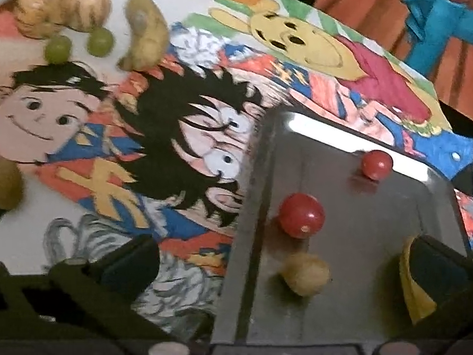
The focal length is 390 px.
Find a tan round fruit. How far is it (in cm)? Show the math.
Pixel: (306, 273)
Edges: (286, 258), (322, 288)
Span in the image = sqrt((322 - 286)**2 + (288 - 258)**2) = 47 px
True span ~ 2.7 cm
Distance from the camera = focal length * true span / span in the image = 390 * 2.7 / 47 = 22.4 cm
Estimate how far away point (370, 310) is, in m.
0.238
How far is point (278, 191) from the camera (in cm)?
28.6
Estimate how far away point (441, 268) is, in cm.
10.9
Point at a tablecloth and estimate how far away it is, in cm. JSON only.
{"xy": [42, 120], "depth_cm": 23.2}
